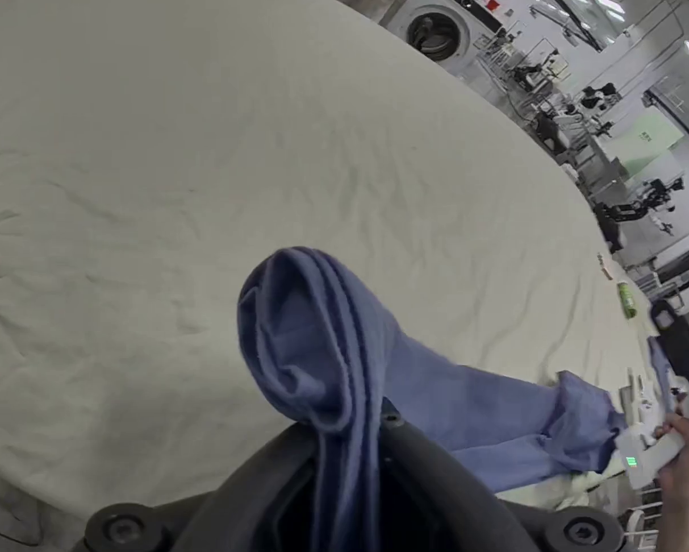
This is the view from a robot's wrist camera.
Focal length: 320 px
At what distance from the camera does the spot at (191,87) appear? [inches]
~11.9 inches
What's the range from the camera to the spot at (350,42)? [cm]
~59.1 centimeters
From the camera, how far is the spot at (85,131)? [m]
~0.214 meters
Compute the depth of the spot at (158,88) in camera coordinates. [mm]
~277 millimeters
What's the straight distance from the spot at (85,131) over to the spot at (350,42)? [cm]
~59.4 centimeters
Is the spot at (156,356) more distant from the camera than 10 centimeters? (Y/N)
Y
